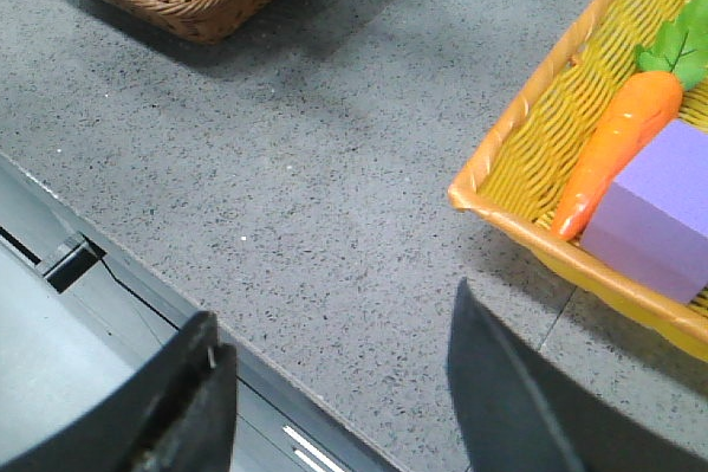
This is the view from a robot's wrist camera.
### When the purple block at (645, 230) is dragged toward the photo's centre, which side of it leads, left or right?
left

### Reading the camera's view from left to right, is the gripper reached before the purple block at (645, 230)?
yes

